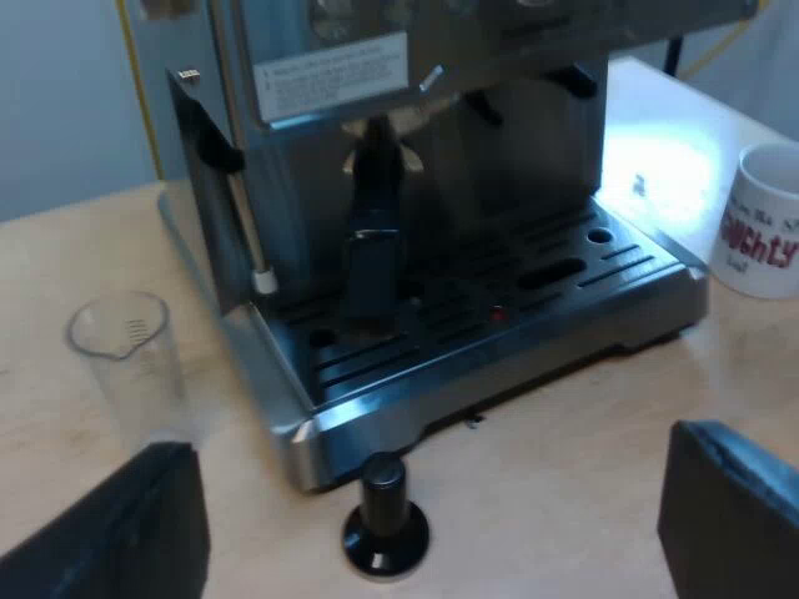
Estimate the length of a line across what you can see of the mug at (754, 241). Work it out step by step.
Physical size ≈ 11.3 cm
Opposite edges: (754, 146), (754, 296)
Size in pixels = 296 - 146 = 150 px
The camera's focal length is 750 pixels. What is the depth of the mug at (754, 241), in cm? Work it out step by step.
Depth = focal length * physical size / size in pixels = 750 * 11.3 / 150 = 56.5 cm
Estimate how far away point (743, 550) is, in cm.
9.7
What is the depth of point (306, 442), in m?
0.429
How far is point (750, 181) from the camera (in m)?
0.544
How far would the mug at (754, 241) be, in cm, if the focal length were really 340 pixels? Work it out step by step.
Depth = focal length * physical size / size in pixels = 340 * 11.3 / 150 = 25.6 cm
